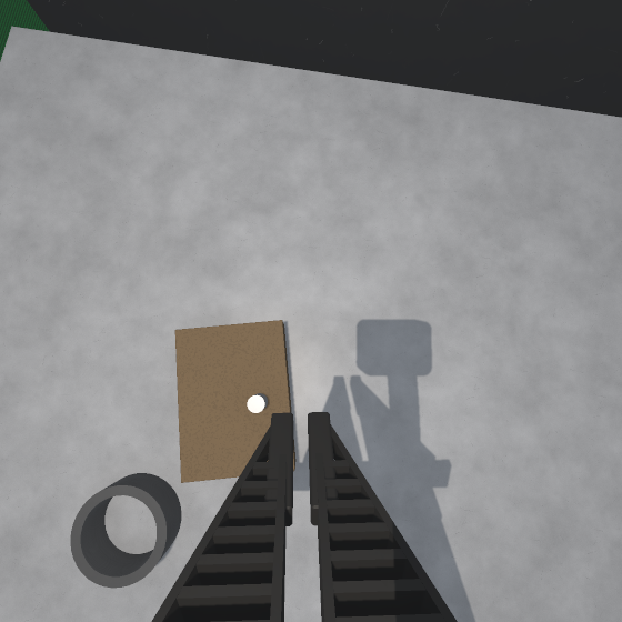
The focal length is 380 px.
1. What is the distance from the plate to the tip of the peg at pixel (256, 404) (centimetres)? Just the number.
3
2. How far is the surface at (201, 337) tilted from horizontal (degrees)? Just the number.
0
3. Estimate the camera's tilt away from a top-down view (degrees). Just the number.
9
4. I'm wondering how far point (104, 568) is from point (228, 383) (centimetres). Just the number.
22
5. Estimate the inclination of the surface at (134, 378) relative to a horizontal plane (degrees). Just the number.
0
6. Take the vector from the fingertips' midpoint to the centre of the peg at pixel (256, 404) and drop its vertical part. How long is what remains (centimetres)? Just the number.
5
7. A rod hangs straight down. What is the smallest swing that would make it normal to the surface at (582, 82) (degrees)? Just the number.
90
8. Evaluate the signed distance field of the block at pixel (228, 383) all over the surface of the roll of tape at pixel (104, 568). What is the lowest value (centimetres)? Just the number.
3
